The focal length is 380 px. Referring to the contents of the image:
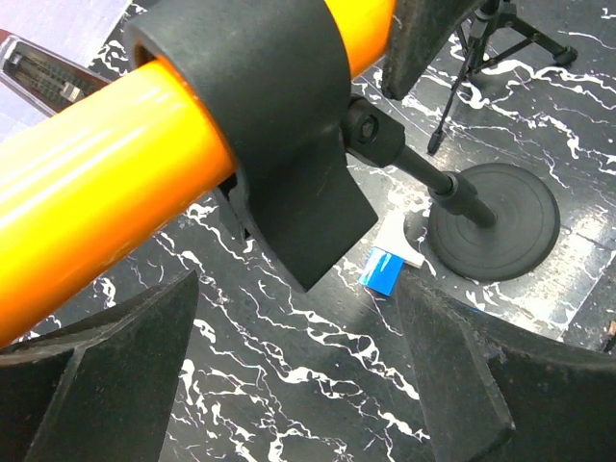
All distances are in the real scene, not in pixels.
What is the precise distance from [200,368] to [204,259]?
0.411 ft

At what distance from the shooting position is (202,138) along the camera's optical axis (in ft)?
0.27

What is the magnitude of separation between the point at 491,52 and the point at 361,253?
0.841 feet

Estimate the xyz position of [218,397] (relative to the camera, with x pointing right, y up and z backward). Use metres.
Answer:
(-0.091, -0.181, -0.417)

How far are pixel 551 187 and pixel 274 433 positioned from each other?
37.1 cm

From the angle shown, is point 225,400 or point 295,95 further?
point 225,400

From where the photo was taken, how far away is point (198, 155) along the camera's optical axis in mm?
83

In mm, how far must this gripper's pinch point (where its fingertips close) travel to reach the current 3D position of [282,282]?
273

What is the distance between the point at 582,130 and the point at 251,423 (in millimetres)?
446

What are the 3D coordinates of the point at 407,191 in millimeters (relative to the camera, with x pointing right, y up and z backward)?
(113, 45, -398)

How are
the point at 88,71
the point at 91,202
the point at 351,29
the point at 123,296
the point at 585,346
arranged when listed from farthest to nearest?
the point at 123,296 > the point at 88,71 > the point at 585,346 > the point at 351,29 > the point at 91,202

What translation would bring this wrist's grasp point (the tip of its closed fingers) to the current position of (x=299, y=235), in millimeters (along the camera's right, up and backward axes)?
(2, 18, 29)

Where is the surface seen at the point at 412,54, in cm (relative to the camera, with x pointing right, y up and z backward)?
(3.3, 5.3, -11.0)

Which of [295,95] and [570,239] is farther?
[570,239]

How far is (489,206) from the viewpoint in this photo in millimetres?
355

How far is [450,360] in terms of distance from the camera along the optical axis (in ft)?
0.32

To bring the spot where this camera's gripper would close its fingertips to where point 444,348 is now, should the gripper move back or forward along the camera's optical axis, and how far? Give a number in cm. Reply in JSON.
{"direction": "back", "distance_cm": 4.8}

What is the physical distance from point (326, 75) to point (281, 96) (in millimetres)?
14

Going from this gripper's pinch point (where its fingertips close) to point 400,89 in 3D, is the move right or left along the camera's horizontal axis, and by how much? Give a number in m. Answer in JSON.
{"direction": "right", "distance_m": 0.034}

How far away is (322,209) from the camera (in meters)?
0.12

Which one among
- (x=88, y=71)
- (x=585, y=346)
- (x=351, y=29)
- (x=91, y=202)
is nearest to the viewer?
(x=91, y=202)

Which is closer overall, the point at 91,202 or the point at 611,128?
the point at 91,202

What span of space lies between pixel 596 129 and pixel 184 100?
42.0cm

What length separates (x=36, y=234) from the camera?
7.0cm

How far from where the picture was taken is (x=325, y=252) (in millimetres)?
128

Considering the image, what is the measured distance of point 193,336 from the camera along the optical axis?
43.9cm

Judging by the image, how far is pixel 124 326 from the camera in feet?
0.29
